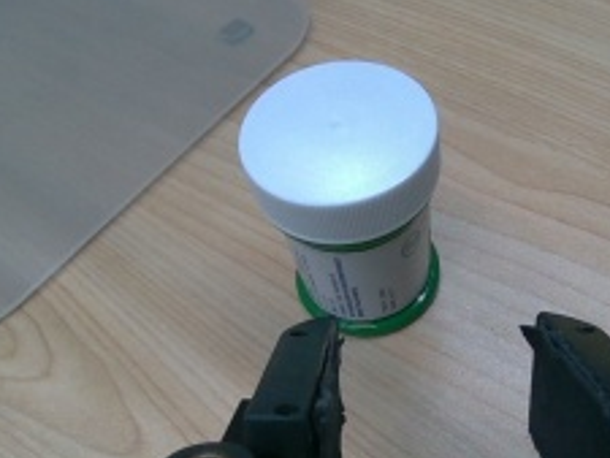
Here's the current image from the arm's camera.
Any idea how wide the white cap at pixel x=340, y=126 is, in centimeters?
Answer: 3.9
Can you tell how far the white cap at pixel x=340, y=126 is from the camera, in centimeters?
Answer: 11.7
